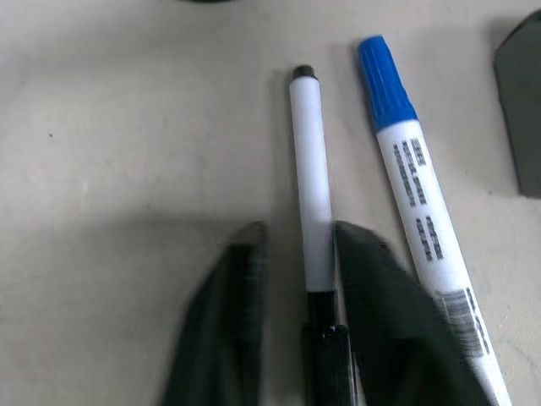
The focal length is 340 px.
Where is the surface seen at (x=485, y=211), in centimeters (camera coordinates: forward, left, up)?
(11.4, -7.5, -0.3)

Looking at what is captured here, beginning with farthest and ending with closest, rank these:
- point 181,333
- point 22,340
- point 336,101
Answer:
point 336,101, point 22,340, point 181,333

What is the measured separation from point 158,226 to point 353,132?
0.233 ft

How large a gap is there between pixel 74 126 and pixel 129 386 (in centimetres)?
8.1

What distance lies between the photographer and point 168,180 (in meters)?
0.105

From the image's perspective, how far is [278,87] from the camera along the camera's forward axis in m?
0.114

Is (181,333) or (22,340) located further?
(22,340)

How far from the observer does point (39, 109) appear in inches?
4.14

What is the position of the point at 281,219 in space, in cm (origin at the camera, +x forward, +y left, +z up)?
(10.5, -0.4, -0.5)

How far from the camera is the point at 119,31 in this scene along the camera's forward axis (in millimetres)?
113

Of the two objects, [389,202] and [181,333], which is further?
[389,202]

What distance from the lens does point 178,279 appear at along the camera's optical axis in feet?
0.324

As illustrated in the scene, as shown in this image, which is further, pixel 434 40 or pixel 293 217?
pixel 434 40

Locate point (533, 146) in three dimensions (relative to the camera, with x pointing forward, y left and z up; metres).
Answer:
(0.104, -0.084, 0.018)

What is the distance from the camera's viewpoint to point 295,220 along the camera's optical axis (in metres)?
0.106

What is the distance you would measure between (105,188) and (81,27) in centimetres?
5.8

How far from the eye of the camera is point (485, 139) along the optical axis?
119 millimetres

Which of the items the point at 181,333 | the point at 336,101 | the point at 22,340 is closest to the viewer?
the point at 181,333

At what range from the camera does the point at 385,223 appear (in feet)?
0.357

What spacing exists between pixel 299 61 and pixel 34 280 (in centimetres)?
11.0

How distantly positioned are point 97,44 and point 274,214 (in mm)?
83

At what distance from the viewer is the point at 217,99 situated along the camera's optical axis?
0.366 feet

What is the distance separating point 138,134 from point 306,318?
0.078 meters
